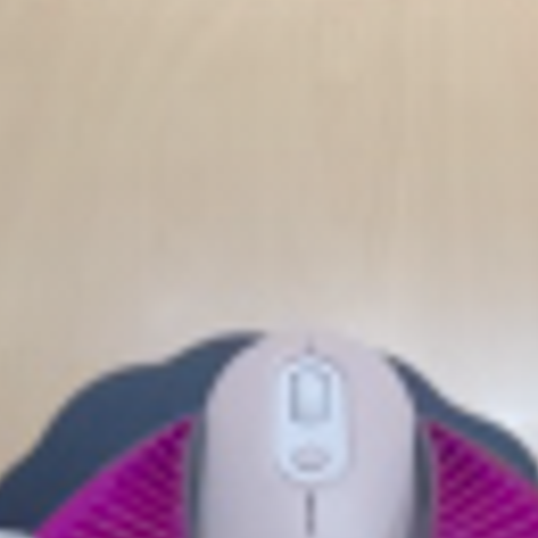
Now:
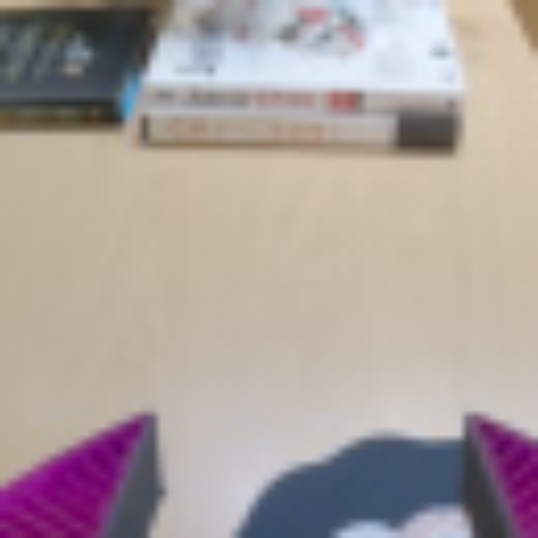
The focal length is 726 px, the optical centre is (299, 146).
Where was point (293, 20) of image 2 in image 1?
out of view
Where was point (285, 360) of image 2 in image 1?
[140, 223]
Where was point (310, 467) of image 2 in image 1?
[141, 369]
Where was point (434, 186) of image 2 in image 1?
[368, 24]
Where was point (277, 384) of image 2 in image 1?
[123, 254]
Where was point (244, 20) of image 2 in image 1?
out of view
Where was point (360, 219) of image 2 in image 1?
[269, 57]
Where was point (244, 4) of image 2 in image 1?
out of view
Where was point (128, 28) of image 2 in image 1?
out of view
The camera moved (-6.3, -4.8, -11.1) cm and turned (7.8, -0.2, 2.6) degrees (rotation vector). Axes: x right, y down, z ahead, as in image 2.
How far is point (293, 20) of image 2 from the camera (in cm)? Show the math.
In image 1: out of view, so can't triangulate
Depth ≈ 67.6 cm
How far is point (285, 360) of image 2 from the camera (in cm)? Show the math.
In image 1: (140, 223)
Lens distortion: too large to triangulate
Depth ≈ 43.8 cm
